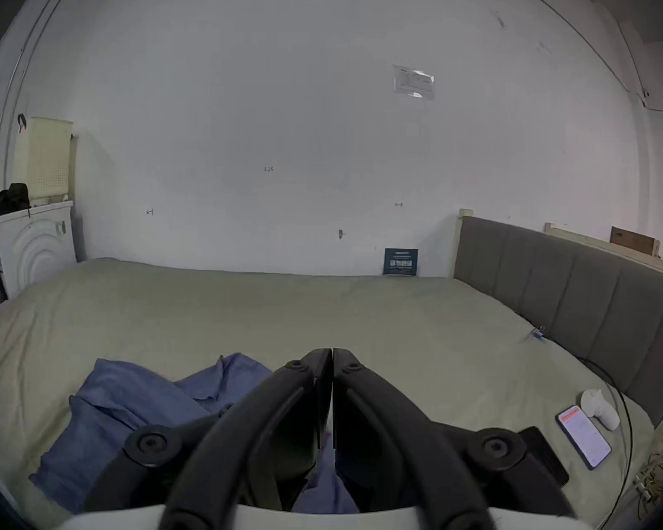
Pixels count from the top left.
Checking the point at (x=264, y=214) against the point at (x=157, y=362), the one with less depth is the point at (x=157, y=362).
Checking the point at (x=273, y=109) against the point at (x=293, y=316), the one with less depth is the point at (x=293, y=316).
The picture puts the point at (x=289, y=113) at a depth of 88.8 cm.
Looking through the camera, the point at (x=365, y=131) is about 94.6 cm away.
